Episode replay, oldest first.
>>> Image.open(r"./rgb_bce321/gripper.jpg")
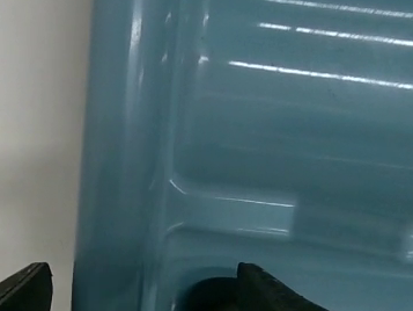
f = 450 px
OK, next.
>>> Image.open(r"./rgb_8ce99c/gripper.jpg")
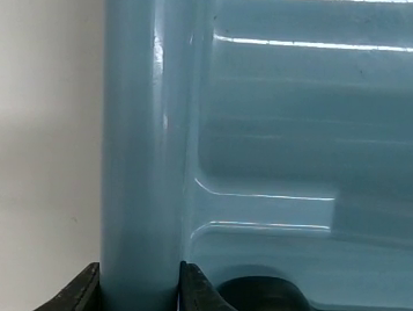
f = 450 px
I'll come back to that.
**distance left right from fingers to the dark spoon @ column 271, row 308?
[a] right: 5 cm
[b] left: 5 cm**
[a] right: 5 cm

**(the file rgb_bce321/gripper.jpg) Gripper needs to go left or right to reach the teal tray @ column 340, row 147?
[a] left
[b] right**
[b] right

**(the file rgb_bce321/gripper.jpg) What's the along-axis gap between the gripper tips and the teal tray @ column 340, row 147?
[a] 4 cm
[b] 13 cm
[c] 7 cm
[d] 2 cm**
[c] 7 cm

